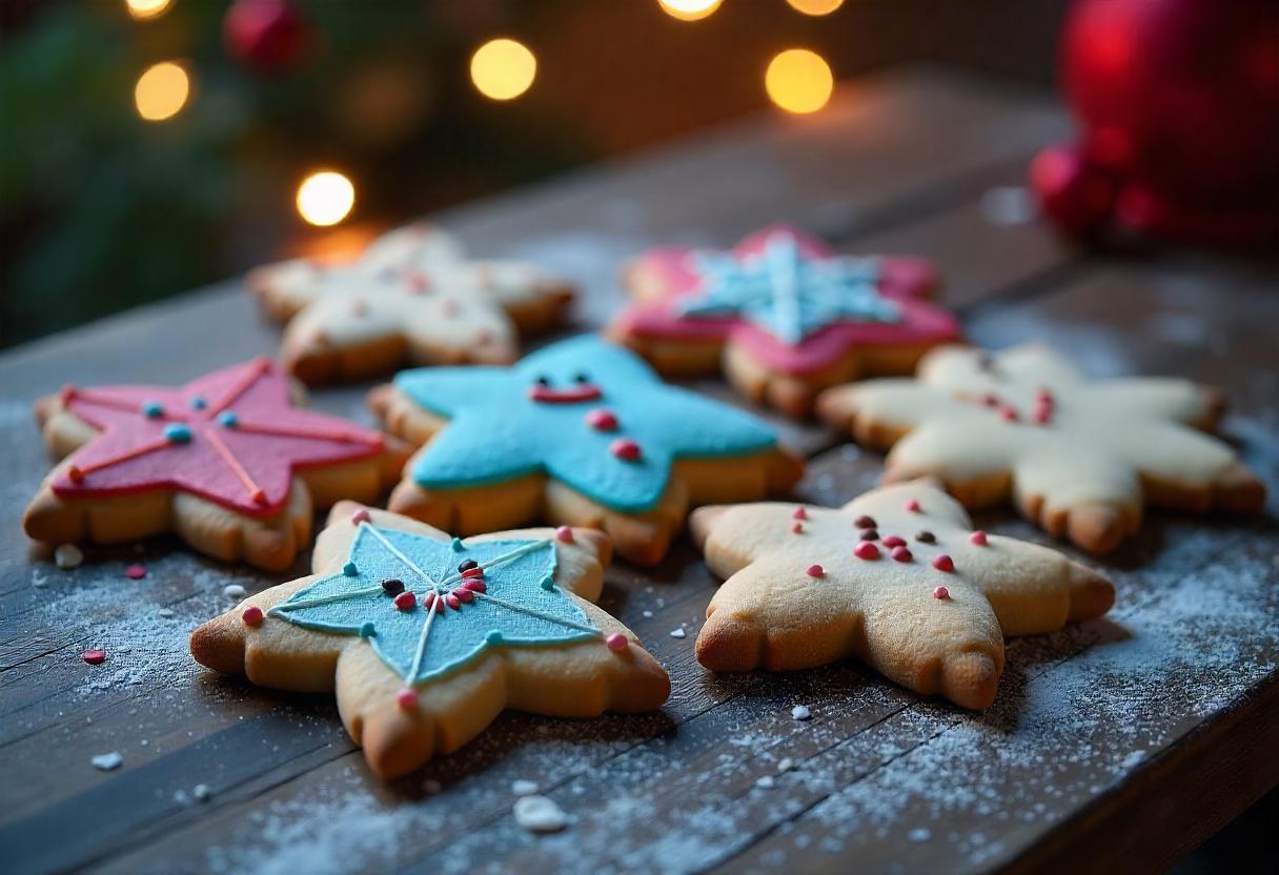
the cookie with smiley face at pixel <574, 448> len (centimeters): 8.6
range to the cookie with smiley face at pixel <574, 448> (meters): 0.427
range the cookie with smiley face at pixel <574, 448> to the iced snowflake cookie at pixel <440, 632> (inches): 2.6
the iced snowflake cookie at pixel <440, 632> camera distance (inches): 14.7
